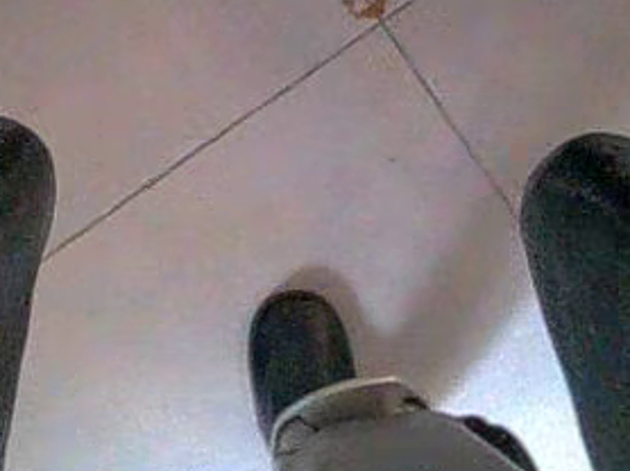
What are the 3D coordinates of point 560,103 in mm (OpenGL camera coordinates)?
(166, 92, -642)

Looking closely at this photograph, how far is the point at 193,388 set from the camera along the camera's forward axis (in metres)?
0.623

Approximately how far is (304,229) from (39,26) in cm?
22.6

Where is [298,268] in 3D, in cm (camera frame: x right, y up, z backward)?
(-1.2, -2.1, -62.8)

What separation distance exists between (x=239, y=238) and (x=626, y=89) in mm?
284

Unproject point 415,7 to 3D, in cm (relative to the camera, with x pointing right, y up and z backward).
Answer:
(6.8, 15.6, -62.7)

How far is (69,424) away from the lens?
614 millimetres

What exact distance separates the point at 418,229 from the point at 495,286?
6.4 cm

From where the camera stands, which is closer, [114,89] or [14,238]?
[14,238]

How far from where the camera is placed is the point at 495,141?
2.093 ft

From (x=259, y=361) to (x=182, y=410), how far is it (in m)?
0.065

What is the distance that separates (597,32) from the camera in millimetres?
642

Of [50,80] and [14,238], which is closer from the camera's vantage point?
[14,238]

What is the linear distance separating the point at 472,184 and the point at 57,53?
0.294 metres

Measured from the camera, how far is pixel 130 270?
61.6 centimetres

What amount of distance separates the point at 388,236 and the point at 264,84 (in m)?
0.132

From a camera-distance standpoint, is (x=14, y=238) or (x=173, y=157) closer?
(x=14, y=238)

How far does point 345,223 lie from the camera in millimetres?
631

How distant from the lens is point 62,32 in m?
0.602

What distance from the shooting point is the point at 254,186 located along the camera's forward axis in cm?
62.3

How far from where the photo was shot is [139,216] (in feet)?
2.018
